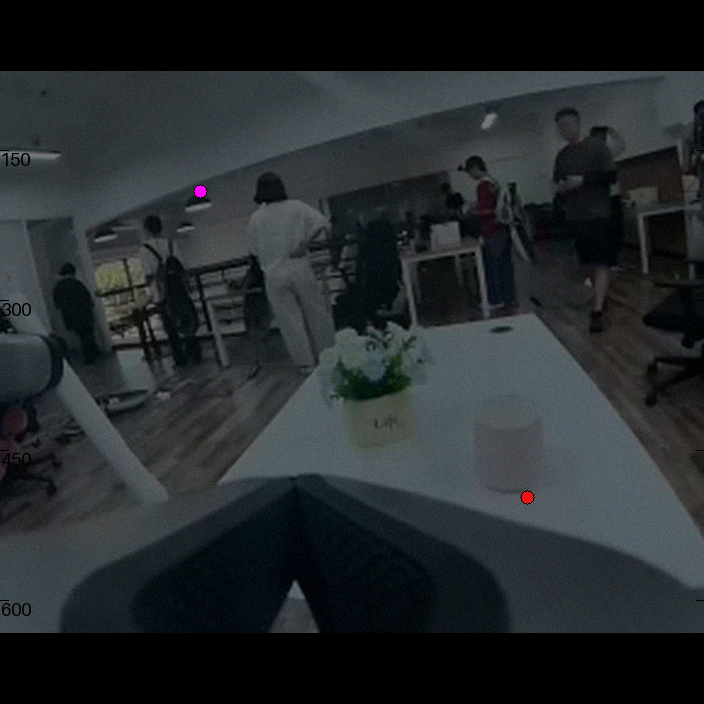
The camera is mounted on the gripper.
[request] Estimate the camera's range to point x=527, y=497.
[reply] Around 0.43 metres.
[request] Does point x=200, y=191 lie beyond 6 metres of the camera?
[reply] Nope.
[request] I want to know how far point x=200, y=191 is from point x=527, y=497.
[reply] Around 5.14 metres.
